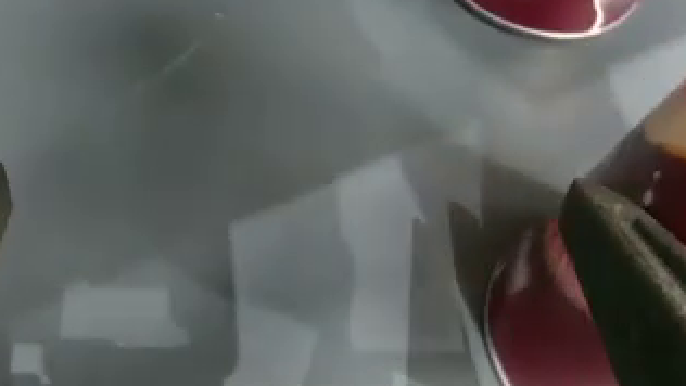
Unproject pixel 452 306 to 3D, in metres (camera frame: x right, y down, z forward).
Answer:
(0.027, 0.029, 0.184)

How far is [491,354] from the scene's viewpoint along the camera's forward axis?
0.585 ft

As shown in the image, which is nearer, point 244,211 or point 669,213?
point 669,213

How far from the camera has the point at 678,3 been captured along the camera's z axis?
25.3 cm

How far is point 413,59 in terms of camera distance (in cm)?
22.0

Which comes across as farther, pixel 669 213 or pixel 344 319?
pixel 344 319

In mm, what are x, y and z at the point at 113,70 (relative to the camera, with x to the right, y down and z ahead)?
(-65, -35, 197)

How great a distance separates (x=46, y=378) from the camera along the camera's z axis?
154 millimetres

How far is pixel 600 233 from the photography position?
120 mm

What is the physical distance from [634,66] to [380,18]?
7.9 centimetres

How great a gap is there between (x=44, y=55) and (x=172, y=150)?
1.92 inches

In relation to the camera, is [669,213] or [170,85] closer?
[669,213]

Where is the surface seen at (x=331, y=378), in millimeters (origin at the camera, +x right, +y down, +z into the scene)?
(-3, 44, 169)

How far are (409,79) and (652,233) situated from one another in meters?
0.112

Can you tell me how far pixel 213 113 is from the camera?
0.197 m

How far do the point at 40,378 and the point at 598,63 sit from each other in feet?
0.606

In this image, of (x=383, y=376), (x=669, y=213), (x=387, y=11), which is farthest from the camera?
(x=387, y=11)

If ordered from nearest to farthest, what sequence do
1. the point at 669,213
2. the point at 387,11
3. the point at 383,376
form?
1. the point at 669,213
2. the point at 383,376
3. the point at 387,11

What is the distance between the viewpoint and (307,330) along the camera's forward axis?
0.173m

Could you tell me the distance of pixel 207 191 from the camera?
0.185m

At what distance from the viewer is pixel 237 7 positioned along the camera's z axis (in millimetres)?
217

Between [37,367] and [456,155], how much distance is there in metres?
0.125

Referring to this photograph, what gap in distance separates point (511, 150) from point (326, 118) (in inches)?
2.08
